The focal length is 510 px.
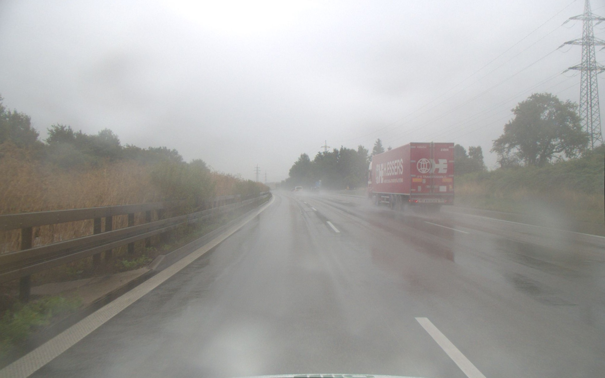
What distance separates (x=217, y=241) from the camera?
1487cm

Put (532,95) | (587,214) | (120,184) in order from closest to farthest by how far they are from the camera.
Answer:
(120,184) < (587,214) < (532,95)

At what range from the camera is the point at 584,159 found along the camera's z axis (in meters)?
36.3

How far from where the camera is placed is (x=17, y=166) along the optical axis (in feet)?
23.3

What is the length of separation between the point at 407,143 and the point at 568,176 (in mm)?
14199

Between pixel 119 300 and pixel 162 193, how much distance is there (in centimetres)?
694

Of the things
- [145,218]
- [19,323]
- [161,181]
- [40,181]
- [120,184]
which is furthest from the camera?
[161,181]

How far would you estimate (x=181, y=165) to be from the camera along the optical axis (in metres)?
14.4

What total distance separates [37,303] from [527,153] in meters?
81.9

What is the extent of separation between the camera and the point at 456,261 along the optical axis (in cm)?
2856

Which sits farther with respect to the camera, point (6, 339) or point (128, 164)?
point (128, 164)

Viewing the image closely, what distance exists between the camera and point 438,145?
28.6 metres

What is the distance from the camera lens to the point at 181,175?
14266 millimetres

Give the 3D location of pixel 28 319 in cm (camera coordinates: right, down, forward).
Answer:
(-300, 137, 546)

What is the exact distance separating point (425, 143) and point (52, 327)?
25.1 metres

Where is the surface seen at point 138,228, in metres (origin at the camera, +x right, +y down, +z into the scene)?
(-3.39, 0.81, 10.21)

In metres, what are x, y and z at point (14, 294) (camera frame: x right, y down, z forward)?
(-3.77, 1.33, 6.54)

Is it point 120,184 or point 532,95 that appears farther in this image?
point 532,95

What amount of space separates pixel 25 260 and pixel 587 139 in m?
78.4

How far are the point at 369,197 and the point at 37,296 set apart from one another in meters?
23.9

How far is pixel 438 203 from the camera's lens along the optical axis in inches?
1125

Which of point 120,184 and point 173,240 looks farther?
point 173,240

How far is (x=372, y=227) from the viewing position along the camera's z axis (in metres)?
28.9
